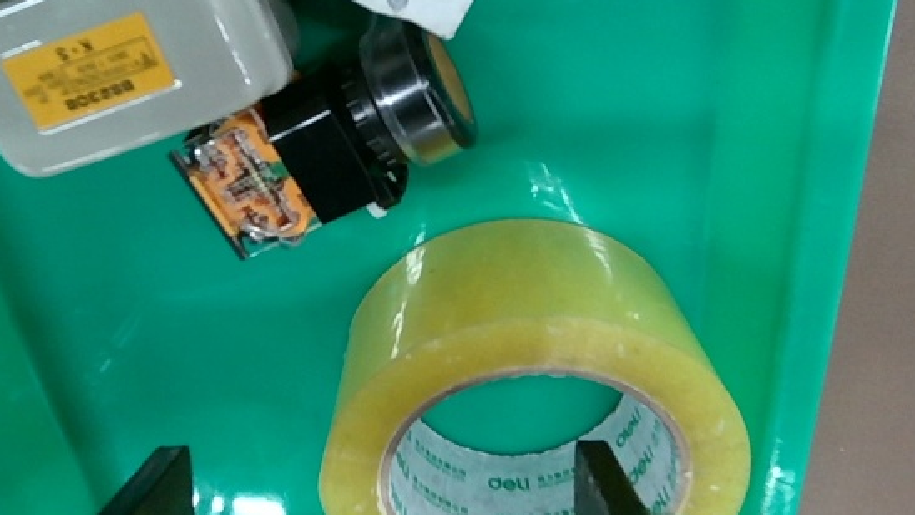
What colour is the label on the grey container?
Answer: Orange-yellow with dark print
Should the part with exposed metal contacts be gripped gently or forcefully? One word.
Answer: Gently
how much sideways and how much vertical for the gripper to target the green tray at <688, 52>
(Unit: cm) A rough figure will do.
Answer: 8 right, 10 up
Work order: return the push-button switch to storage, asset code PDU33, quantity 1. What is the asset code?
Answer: It's PDU33
In a straight line, how far is the black push-button at <349, 137> from the fingertips (cm)? A rough figure will do. Digits only.
Answer: 8
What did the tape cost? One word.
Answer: Unknown
